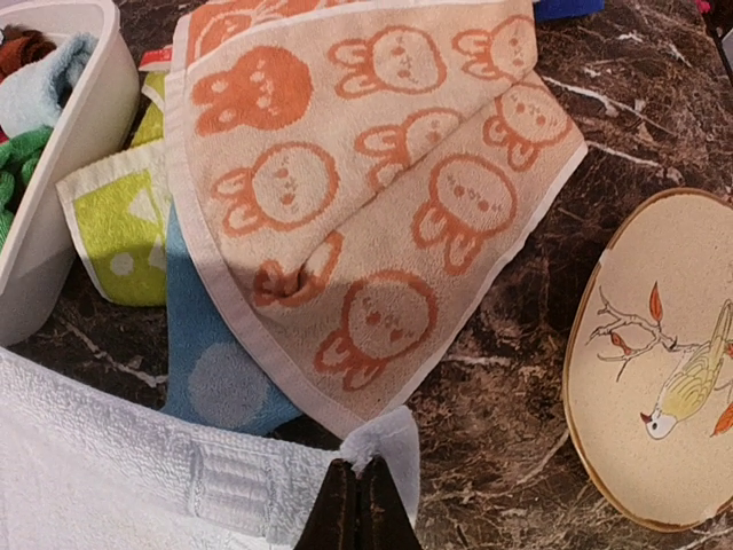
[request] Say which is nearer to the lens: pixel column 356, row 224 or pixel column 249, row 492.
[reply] pixel column 249, row 492
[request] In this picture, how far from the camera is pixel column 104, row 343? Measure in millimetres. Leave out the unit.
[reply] 223
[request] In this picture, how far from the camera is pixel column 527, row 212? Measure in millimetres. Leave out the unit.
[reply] 197
